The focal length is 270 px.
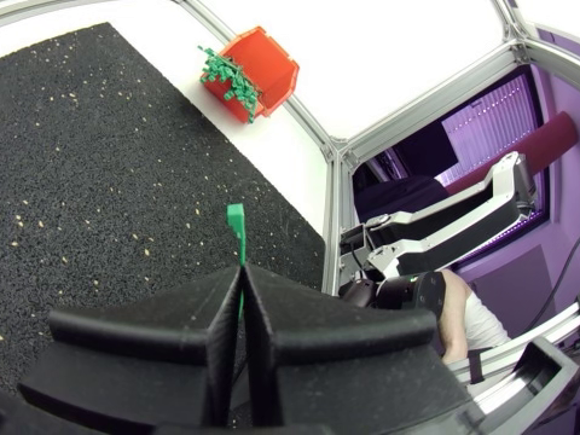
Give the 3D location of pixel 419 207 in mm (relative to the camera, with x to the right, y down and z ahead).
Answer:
(507, -31, 980)

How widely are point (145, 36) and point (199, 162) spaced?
0.295 meters

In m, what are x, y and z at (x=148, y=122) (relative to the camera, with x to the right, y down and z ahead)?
(-0.180, -0.122, 0.304)

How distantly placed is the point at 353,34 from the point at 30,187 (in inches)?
30.07

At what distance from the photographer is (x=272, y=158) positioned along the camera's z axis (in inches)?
21.30

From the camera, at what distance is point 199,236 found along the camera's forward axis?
30.9cm

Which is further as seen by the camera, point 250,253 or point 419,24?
point 419,24

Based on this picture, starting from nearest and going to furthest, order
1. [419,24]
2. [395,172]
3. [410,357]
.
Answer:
[410,357]
[419,24]
[395,172]

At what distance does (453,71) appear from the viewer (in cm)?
61.4

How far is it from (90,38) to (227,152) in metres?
0.294

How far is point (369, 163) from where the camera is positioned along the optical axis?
133.0 centimetres

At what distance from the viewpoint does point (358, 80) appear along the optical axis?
69.4 centimetres

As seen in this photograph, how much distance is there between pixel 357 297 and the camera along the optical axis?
29.8 cm

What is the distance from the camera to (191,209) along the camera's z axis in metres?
0.312

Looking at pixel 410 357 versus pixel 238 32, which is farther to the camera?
pixel 238 32

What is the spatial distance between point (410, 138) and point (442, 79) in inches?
51.18

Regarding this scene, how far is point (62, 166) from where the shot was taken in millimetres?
192

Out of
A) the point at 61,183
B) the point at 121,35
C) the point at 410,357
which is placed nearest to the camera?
the point at 410,357

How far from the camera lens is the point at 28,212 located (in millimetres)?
153

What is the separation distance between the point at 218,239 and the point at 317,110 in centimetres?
58.9

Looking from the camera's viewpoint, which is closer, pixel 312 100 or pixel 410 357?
pixel 410 357

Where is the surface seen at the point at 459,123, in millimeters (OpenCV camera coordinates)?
(1779, -885, 2295)

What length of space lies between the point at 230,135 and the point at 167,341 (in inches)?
18.00
